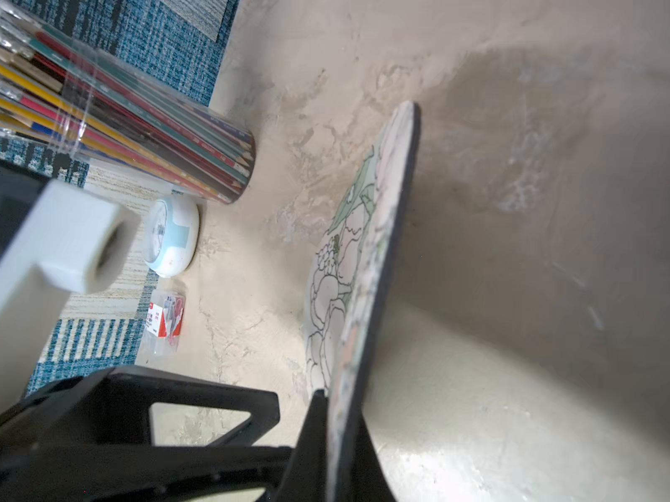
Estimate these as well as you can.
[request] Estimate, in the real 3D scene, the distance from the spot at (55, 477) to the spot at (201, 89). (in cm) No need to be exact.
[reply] 52 centimeters
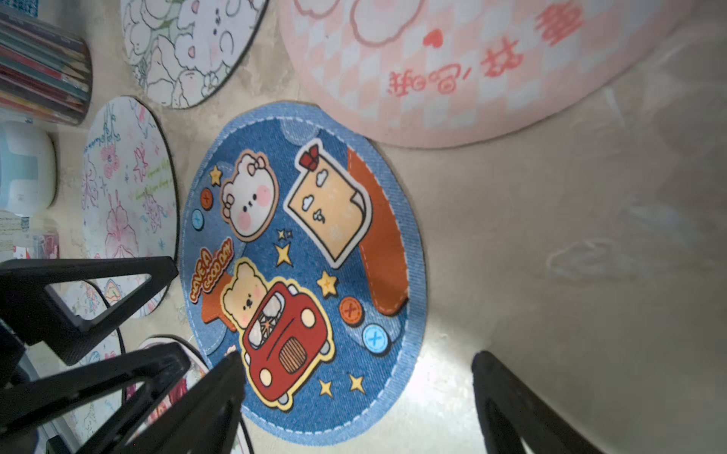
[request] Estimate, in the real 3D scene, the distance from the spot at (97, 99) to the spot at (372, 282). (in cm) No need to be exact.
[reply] 32 centimeters
